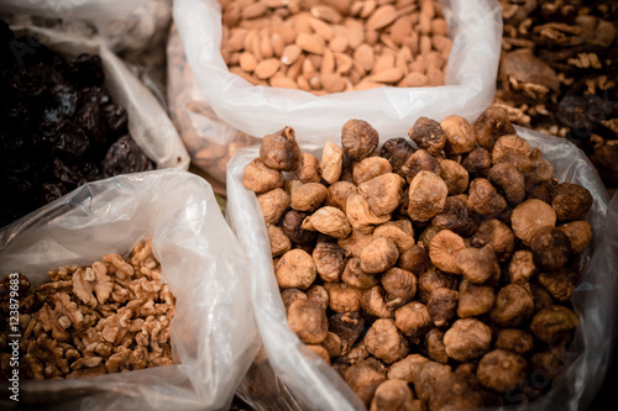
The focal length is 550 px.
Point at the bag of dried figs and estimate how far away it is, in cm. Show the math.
Position in the image: (326, 381)
Edges: (252, 300), (616, 289)
Apparent size = √((616 - 252)² + (300 - 289)²) = 364 px
Real size ≈ 26.0 cm
Distance from the camera = focal length · real size / apparent size = 550 · 26.0 / 364 = 39.3 cm
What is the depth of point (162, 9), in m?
0.555
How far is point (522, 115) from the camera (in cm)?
53.6
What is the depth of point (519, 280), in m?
0.404
